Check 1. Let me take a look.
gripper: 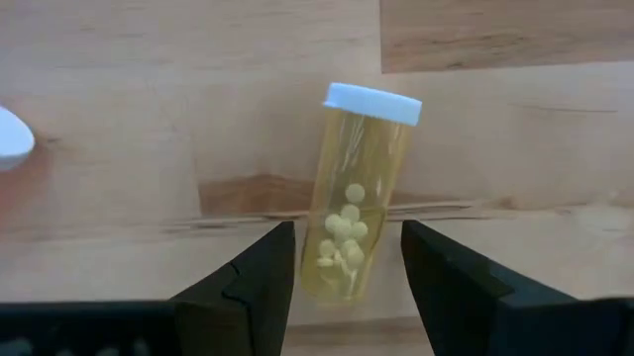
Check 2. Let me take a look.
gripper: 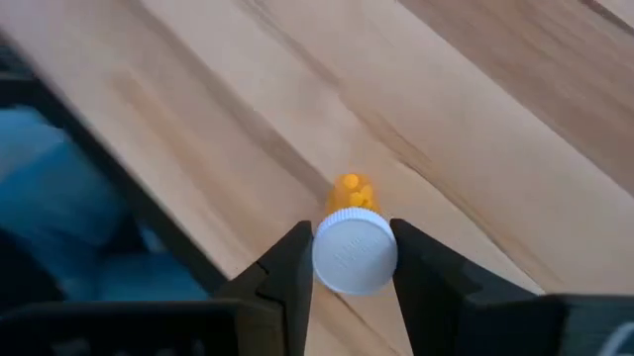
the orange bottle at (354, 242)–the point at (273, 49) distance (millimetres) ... 122
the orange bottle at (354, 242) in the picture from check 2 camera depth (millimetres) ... 89
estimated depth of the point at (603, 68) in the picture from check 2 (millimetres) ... 126
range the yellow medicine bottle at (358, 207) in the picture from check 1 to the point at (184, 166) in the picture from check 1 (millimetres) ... 58
